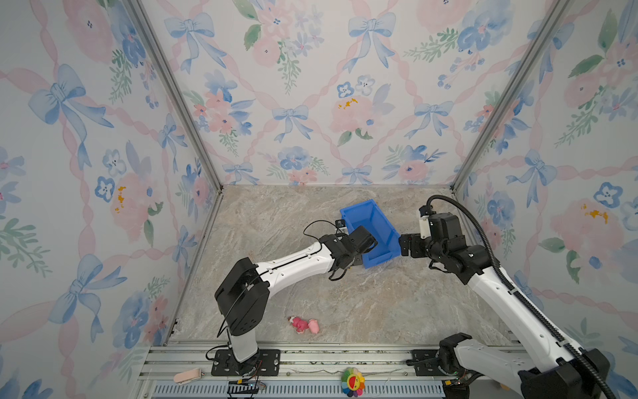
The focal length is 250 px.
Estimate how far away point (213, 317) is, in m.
0.844
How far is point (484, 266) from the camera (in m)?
0.510
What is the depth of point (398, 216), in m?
1.114
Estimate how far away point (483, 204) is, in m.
1.058
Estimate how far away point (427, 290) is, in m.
0.900
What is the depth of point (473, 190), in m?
1.140
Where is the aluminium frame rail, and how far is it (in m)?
(388, 365), 0.769 m
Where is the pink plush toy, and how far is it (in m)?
(300, 325), 0.793 m
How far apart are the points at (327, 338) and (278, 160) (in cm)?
76.5
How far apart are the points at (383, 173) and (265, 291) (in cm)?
92.0
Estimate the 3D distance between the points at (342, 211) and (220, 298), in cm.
59.6
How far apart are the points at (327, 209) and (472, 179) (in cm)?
68.5
